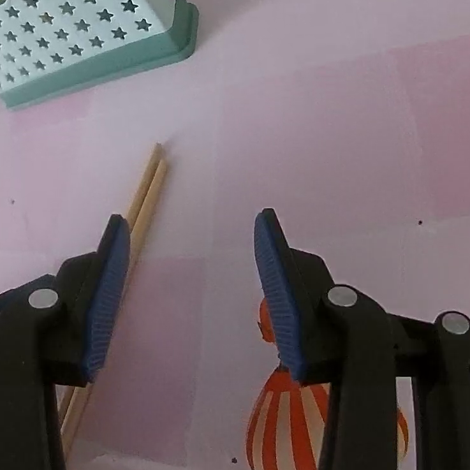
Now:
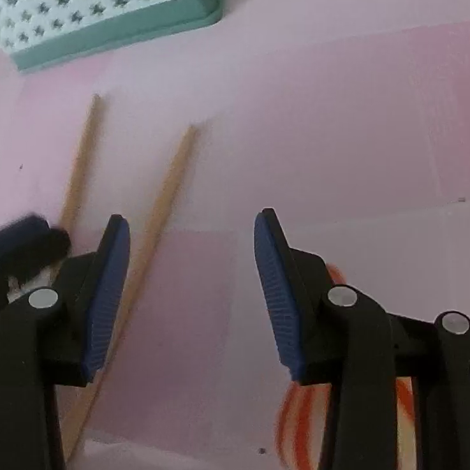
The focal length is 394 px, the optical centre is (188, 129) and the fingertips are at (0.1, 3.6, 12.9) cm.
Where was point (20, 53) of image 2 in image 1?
[7, 92]
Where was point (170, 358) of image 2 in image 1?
[149, 374]
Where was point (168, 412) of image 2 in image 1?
[148, 424]
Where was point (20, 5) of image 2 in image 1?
[4, 48]
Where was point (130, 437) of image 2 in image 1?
[115, 447]
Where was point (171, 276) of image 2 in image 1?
[149, 299]
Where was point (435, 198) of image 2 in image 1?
[411, 217]
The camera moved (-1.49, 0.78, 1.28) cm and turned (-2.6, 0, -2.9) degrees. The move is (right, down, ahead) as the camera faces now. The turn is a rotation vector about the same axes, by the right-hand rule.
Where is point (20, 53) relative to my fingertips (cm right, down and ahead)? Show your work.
In image 1: (7, 92)
Lens distortion: too large to triangulate
Estimated depth ~ 29.0 cm
Right of the camera ~ -13.4 cm
Down from the camera ~ -6.1 cm
From the fingertips = (right, down, depth) - fingertips = (-13.4, -6.1, 29.0) - (0.1, 3.6, 12.9) = (-13.5, -9.7, 16.1) cm
Between the fingers? no
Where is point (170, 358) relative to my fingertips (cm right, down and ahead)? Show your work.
In image 1: (149, 374)
Lens distortion: too large to triangulate
Estimated depth ~ 13.8 cm
Right of the camera ~ -0.7 cm
Down from the camera ~ 9.2 cm
From the fingertips = (right, down, depth) - fingertips = (-0.7, 9.2, 13.8) - (0.1, 3.6, 12.9) = (-0.8, 5.6, 0.9) cm
Between the fingers? no
